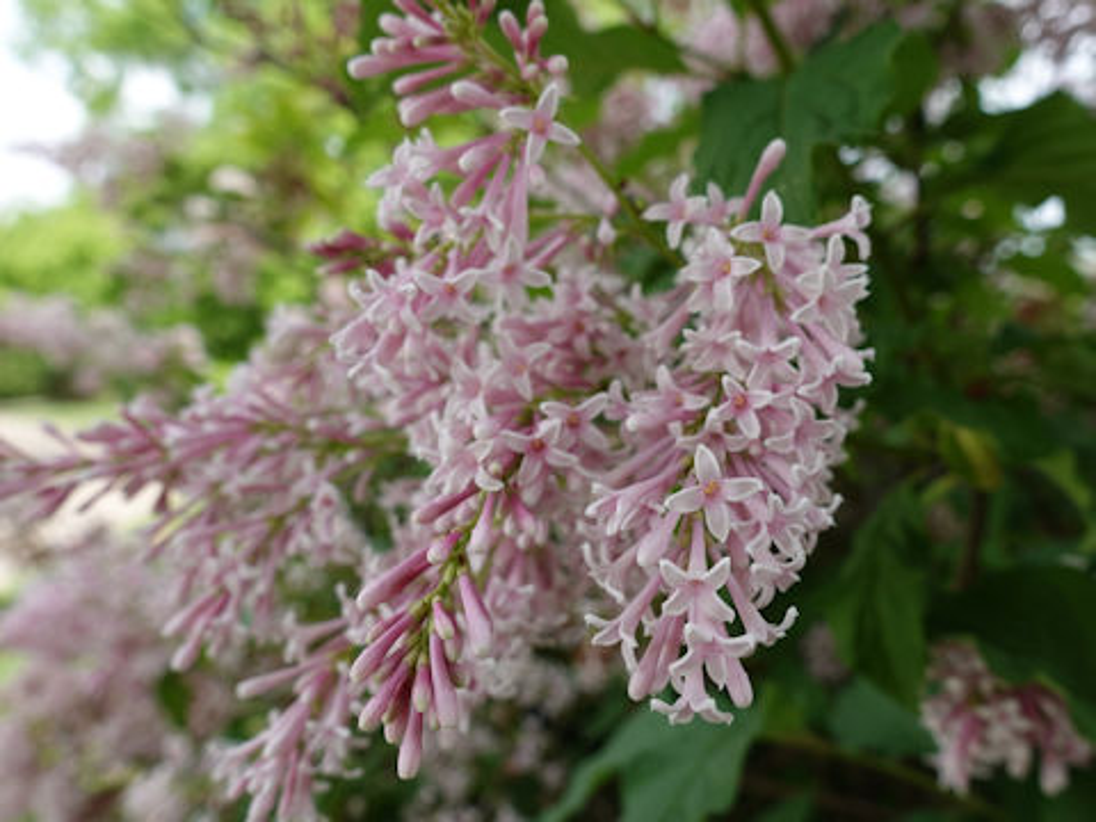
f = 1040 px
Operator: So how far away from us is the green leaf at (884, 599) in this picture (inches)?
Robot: 9.1 in
